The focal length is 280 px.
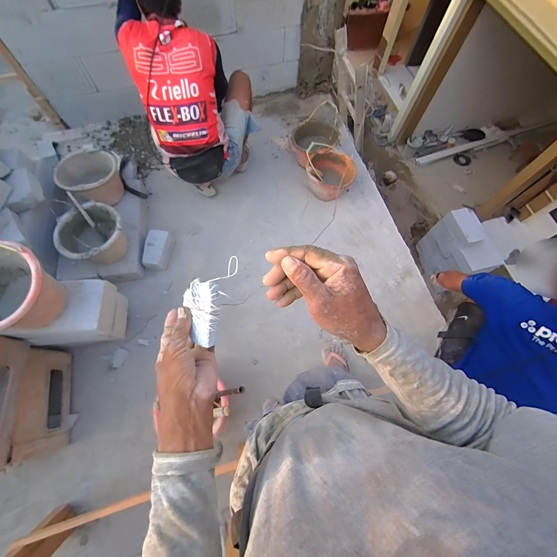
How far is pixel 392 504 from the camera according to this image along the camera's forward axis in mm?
198

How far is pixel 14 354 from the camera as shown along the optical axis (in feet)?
3.470

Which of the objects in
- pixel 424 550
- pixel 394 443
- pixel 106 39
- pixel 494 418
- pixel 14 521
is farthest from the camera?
pixel 106 39

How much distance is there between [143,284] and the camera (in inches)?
60.35

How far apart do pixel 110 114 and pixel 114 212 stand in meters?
1.193

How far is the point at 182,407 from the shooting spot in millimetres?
310

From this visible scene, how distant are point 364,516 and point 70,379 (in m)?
1.560

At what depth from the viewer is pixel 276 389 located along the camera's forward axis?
136.2cm

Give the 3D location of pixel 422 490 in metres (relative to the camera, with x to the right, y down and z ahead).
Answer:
(0.103, 0.152, 0.198)

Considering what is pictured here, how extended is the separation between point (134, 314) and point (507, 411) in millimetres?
1524

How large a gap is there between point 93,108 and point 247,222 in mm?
1429

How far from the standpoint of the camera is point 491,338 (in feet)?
3.134

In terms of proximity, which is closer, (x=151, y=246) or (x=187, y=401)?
(x=187, y=401)

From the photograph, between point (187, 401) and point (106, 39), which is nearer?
point (187, 401)

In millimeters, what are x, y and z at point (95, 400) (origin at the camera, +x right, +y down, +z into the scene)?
(-885, 591, 1335)

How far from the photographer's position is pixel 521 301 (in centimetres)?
92.8

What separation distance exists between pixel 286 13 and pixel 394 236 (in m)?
1.575

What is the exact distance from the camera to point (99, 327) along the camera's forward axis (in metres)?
1.054

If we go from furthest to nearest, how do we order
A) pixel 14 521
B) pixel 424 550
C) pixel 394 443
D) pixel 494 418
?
pixel 14 521 → pixel 494 418 → pixel 394 443 → pixel 424 550

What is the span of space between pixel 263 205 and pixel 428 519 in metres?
1.735

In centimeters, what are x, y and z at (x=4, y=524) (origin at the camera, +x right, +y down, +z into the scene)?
(-114.3, 102.7, 115.5)

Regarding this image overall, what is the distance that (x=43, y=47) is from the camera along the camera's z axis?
1.590 meters

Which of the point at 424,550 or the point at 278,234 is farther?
the point at 278,234
